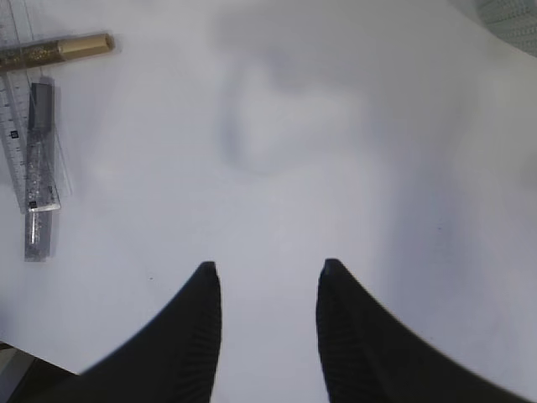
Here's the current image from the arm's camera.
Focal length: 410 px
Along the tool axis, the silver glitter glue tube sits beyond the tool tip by 0.182 metres.
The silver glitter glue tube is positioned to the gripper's left.
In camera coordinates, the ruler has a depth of 0.288 metres.
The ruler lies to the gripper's left.
